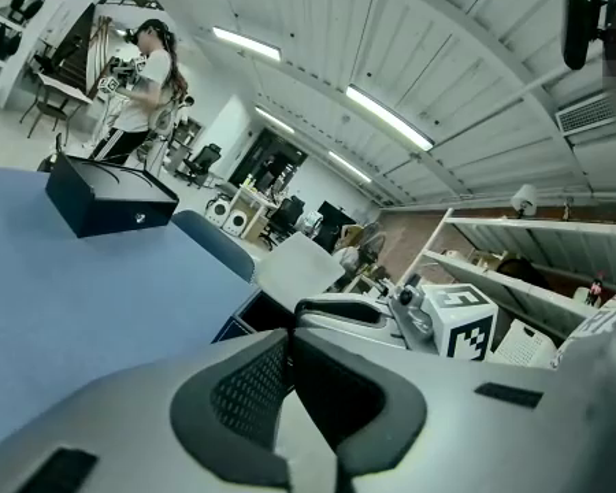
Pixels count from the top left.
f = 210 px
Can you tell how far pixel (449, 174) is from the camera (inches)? 116
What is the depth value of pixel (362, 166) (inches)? 176
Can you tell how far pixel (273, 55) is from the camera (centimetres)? 205
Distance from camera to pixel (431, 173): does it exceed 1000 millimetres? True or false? True.
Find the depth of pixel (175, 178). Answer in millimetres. 3651
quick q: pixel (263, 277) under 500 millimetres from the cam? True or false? False.
